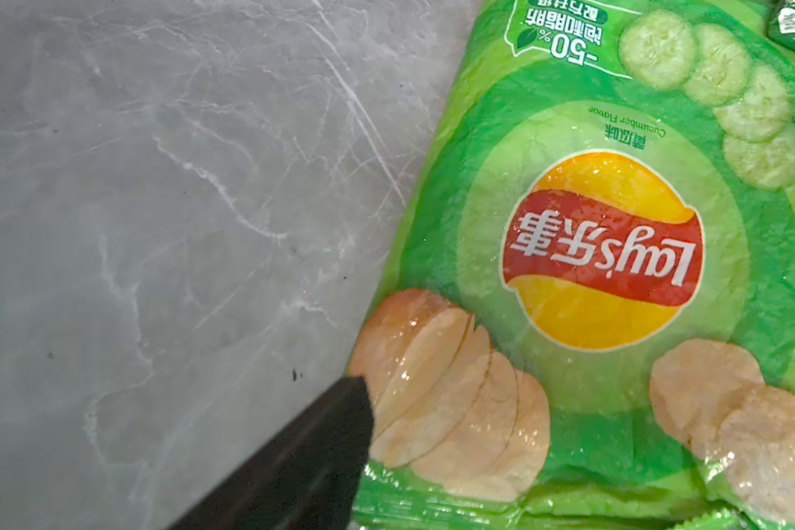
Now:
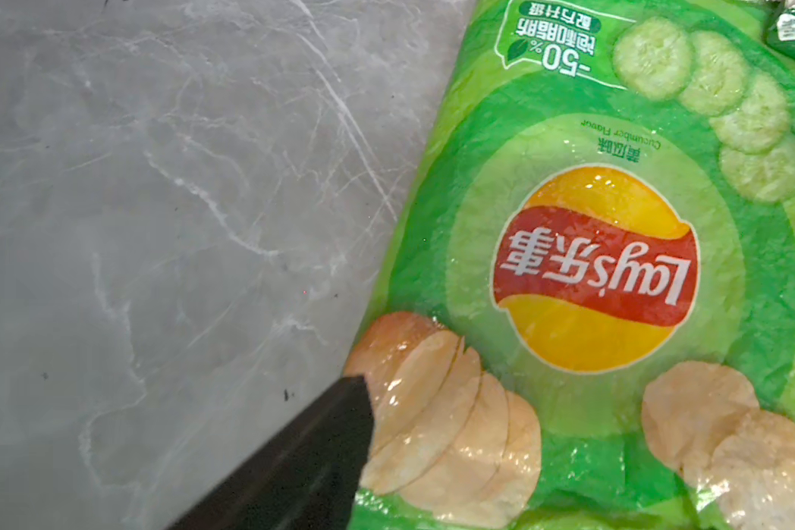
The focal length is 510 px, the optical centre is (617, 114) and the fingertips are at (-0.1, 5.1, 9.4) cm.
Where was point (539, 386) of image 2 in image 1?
[547, 364]
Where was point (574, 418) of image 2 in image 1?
[583, 395]
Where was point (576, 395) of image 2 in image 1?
[585, 372]
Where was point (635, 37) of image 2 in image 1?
[640, 29]
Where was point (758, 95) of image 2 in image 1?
[760, 86]
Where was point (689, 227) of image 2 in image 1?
[693, 211]
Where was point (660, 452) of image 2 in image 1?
[668, 426]
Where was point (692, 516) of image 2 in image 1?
[700, 488]
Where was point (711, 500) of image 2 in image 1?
[719, 471]
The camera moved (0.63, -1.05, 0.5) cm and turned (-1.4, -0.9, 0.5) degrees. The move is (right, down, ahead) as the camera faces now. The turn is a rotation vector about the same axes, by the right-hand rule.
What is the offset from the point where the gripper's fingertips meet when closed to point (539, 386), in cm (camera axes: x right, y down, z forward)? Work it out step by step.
Match in image 1: (547, 364)
Lens distortion: small
Corrected for the turn = (547, 364) rotated by (1.4, 0.9, -0.5) degrees = (558, 349)
Parallax in y = 349 - 386 = -37 px
Pixels from centre = 349 - 114 = 235 px
Depth = (focal length * move down - pixels from centre * move ahead) / parallax = (510 * (-1.05) - 235 * 0.5) / (-37) = (-535.5 - 117.5) / (-37) = -653 / (-37) = 17.6 cm
Right of the camera: about -2.7 cm
Down from the camera: about 8.8 cm
Offset = (right, down, depth) - fingertips = (-2.7, 8.8, 17.6) - (-0.1, 5.1, 9.4) = (-2.6, 3.7, 8.2) cm
Between the fingers? no
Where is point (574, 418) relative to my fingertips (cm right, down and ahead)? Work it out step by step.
Match in image 1: (583, 395)
Lens distortion: small
Corrected for the turn = (583, 395) rotated by (1.4, 0.9, -0.5) degrees = (594, 379)
Parallax in y = 379 - 418 = -39 px
Pixels from centre = 379 - 114 = 265 px
Depth = (focal length * move down - pixels from centre * move ahead) / parallax = (510 * (-1.05) - 265 * 0.5) / (-39) = (-535.5 - 132.5) / (-39) = -668 / (-39) = 17.1 cm
Right of the camera: about -1.4 cm
Down from the camera: about 9.6 cm
Offset = (right, down, depth) - fingertips = (-1.4, 9.6, 17.1) - (-0.1, 5.1, 9.4) = (-1.3, 4.5, 7.7) cm
Between the fingers? no
